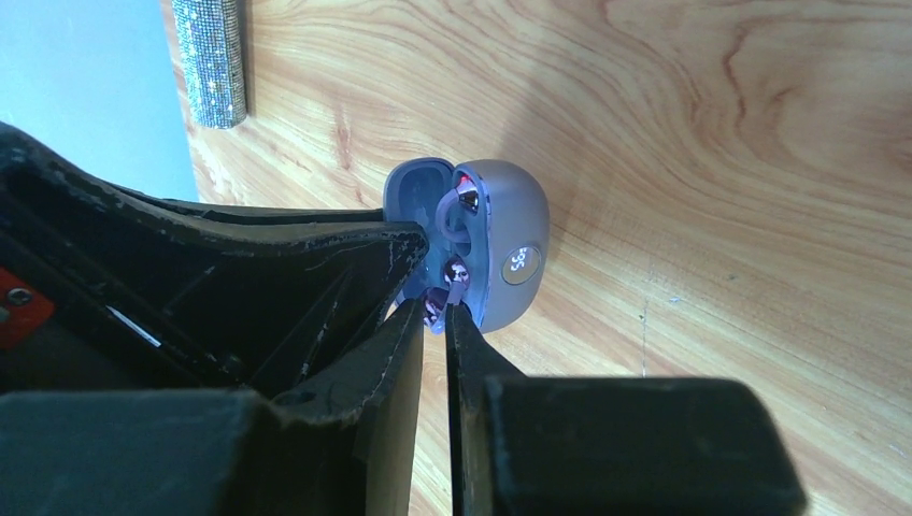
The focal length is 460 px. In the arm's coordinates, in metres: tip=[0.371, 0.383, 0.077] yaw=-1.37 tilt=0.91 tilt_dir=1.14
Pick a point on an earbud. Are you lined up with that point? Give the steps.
Earbud: at (436, 304)
Where the gripper would land if lowered straight down: (433, 311)
Offset right in the image ≈ -0.008 m
Offset up in the image ≈ -0.004 m
Image right, in the arm's axes = (cos(yaw), sin(yaw)) = (cos(-1.37), sin(-1.37)) = (0.199, -0.980)
Image up, in the arm's axes = (-sin(yaw), cos(yaw)) = (0.980, 0.199)
Move = offset right × image right + offset up × image up = -0.008 × (0.199, -0.980) + (-0.004) × (0.980, 0.199) = (-0.006, 0.007) m
New position = tip + move = (0.371, 0.383) + (-0.006, 0.007) = (0.365, 0.390) m
Length of the move = √((-0.006)² + 0.007²) = 0.009 m
Lined up (within 0.02 m)? 0.009 < 0.02, so yes
